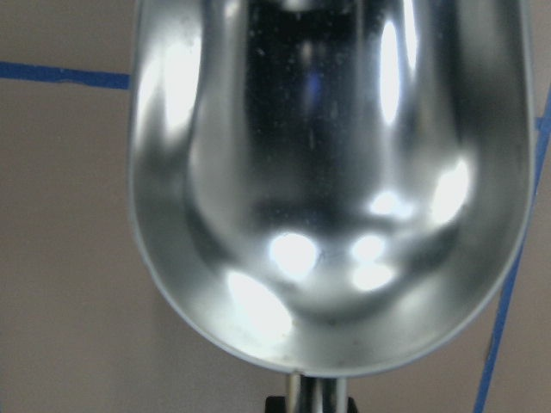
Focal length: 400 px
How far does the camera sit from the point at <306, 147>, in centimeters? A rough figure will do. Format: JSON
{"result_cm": 14}
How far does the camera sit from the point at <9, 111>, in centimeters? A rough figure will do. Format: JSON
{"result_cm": 25}
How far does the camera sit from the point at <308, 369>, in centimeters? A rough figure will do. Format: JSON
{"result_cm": 11}
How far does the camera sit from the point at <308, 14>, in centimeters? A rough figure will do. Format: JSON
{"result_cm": 14}
